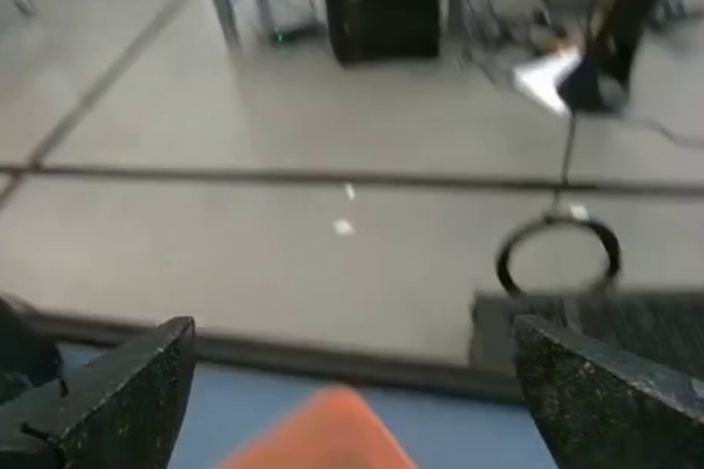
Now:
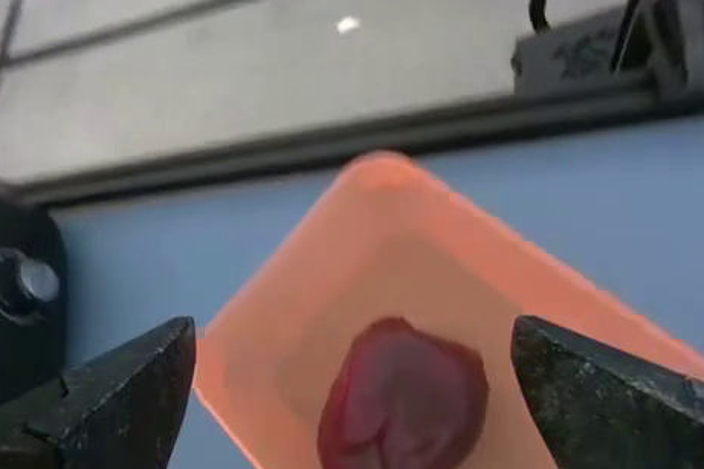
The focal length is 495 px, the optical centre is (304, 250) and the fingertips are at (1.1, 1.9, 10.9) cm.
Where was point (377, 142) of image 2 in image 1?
[340, 370]
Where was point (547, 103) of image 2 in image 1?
[474, 376]
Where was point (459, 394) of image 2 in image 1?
out of view
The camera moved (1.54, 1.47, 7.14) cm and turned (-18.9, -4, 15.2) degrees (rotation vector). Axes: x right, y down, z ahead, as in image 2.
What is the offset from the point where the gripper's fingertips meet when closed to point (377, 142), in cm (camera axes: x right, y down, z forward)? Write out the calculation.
Match in image 1: (340, 370)
Lens distortion: small
Without the rotation = (340, 370) rotated by (18.9, 4, -15.2) degrees = (382, 188)
Disparity in y = 188 − 142 = 46 px
Pixels from centre = 188 − 250 = -62 px
Depth = (focal length × move down − pixels from centre × move ahead) / disparity = (495 × 1.47 − (-62) × 7.14) / 46 = (727.65 − (-442.68)) / 46 = 1170.33 / 46 = 25.4 cm
Right of the camera = (x − centre x) × depth / focal length = (377 − 304) × 25.4 / 495 = 3.7 cm
Down from the camera = (y − centre y) × depth / focal length = (142 − 250) × 25.4 / 495 = -5.5 cm
From the fingertips = (right, down, depth) − fingertips = (3.7, -5.5, 25.4) − (1.1, 1.9, 10.9) = (2.6, -7.4, 14.5) cm
Between the fingers? no
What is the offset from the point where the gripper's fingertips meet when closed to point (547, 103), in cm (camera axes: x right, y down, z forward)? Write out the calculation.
Match in image 1: (474, 376)
Lens distortion: small
Without the rotation = (474, 376) rotated by (18.9, 4, -15.2) degrees = (517, 159)
Disparity in y = 159 − 103 = 56 px
Pixels from centre = 159 − 250 = -91 px
Depth = (focal length × move down − pixels from centre × move ahead) / disparity = (495 × 1.47 − (-91) × 7.14) / 56 = (727.65 − (-649.74)) / 56 = 1377.39 / 56 = 24.6 cm
Right of the camera ≈ 12.2 cm
Down from the camera ≈ -7.4 cm
From the fingertips = (right, down, depth) − fingertips = (12.2, -7.4, 24.6) − (1.1, 1.9, 10.9) = (11.1, -9.3, 13.7) cm
Between the fingers? no
